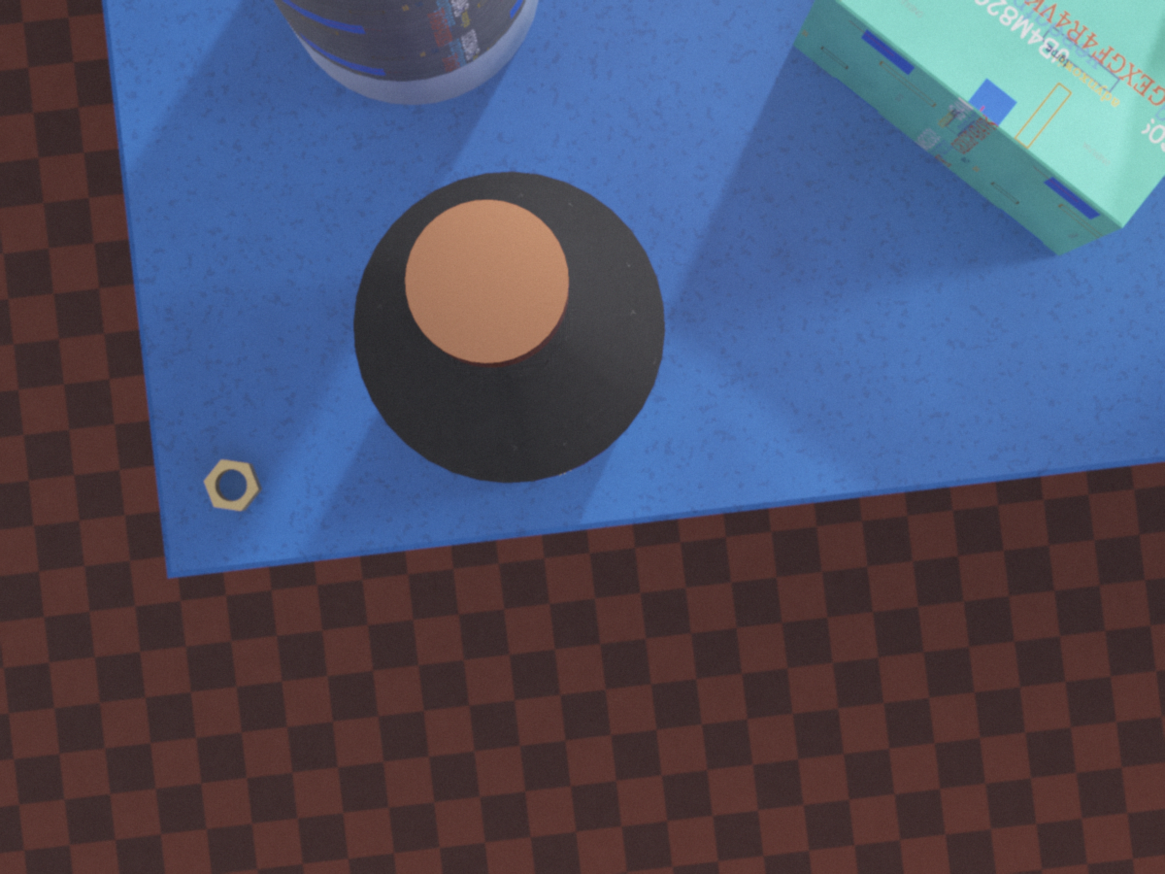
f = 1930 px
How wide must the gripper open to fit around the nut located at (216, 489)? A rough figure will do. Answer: 20 millimetres
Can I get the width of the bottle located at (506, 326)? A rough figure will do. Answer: 75 millimetres
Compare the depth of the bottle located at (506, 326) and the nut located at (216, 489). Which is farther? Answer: The nut
